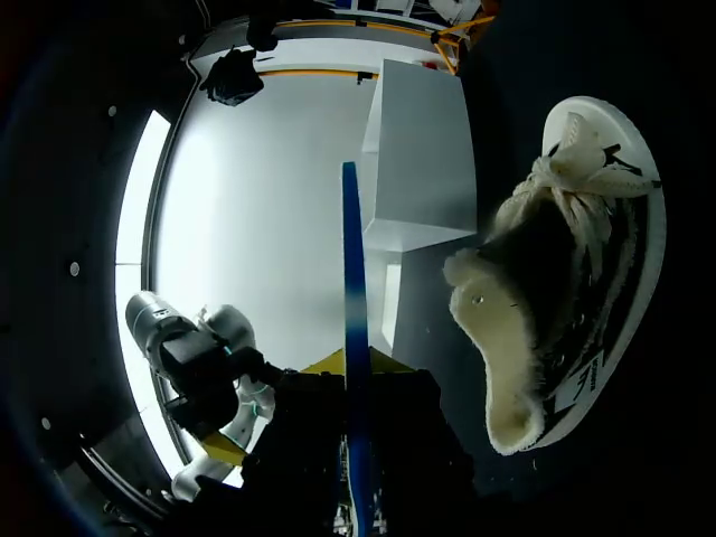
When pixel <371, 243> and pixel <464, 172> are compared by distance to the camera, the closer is pixel <464, 172>.
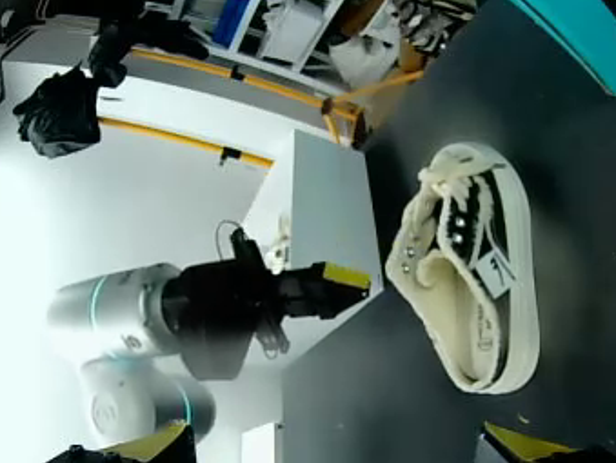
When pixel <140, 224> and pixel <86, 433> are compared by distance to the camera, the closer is pixel <86, 433>.
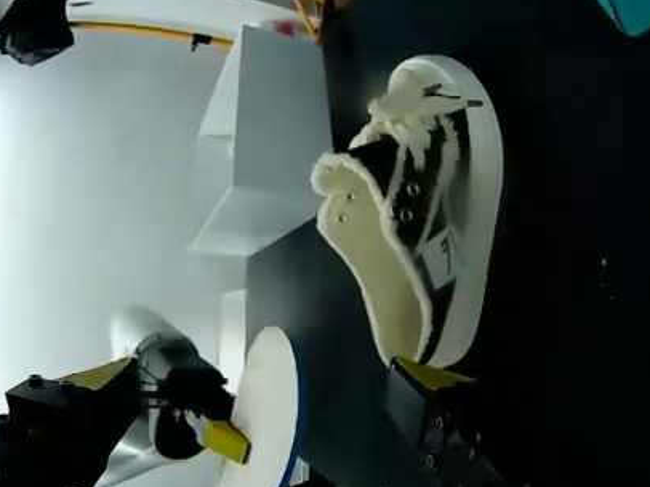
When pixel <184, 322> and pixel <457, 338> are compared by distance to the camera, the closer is pixel <457, 338>.
